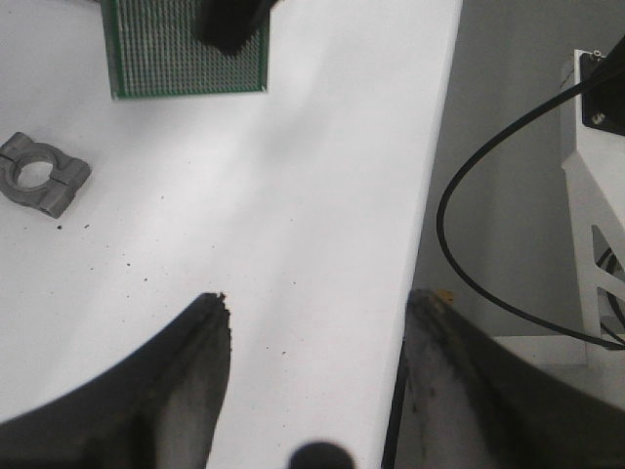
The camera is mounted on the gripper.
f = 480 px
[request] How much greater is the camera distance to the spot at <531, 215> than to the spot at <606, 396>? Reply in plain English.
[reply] Estimated 75.8cm.
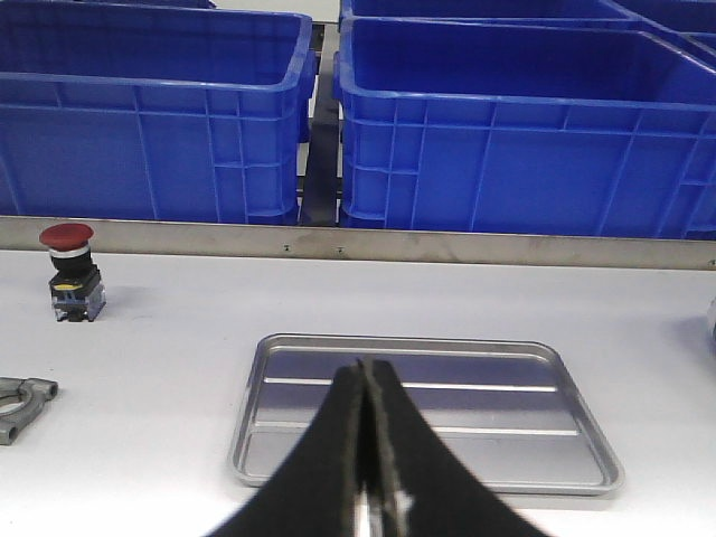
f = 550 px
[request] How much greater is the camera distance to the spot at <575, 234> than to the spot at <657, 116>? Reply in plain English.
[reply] Estimated 7.8cm.
